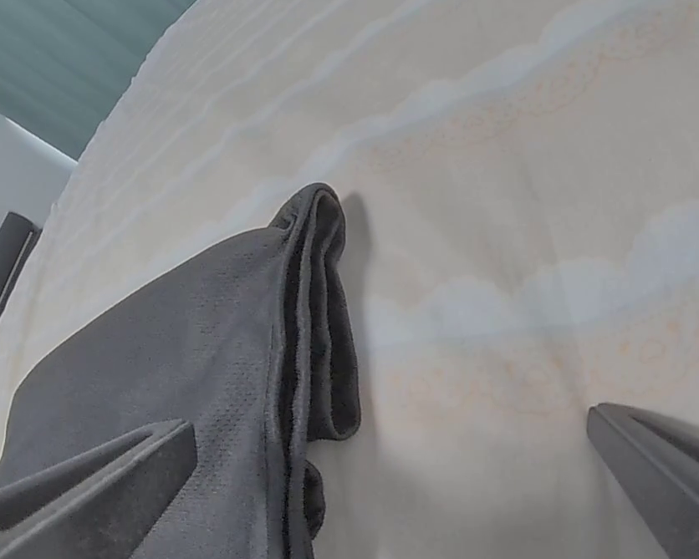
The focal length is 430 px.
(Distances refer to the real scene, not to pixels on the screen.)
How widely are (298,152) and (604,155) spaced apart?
0.433 ft

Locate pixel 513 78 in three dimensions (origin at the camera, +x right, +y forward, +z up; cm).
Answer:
(5.0, 11.6, 6.0)

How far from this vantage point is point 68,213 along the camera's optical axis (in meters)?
0.71

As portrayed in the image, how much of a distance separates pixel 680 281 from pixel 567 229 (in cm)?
2.7

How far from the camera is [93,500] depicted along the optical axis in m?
0.07

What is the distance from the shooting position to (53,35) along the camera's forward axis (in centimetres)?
152.6

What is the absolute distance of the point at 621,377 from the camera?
71 millimetres

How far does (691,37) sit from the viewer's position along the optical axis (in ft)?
0.26

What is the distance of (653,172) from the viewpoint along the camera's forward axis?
0.256ft

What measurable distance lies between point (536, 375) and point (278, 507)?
65 mm

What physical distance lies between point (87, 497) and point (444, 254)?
9.3 cm

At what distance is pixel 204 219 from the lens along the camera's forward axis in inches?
9.14

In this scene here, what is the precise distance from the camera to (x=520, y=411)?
3.26 inches

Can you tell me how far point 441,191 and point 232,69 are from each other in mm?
298

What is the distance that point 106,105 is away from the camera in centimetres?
189.0

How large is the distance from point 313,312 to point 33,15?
2204 millimetres

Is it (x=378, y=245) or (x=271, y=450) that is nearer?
(x=271, y=450)

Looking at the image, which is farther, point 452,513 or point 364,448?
point 364,448

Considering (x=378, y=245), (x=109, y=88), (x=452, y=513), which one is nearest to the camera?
(x=452, y=513)

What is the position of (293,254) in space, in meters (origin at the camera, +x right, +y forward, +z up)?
(-0.016, 0.128, 0.007)

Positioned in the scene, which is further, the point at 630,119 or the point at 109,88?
the point at 109,88

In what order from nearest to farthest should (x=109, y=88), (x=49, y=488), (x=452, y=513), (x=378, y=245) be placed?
1. (x=49, y=488)
2. (x=452, y=513)
3. (x=378, y=245)
4. (x=109, y=88)

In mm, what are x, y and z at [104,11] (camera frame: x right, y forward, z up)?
(-1037, 1443, 1062)
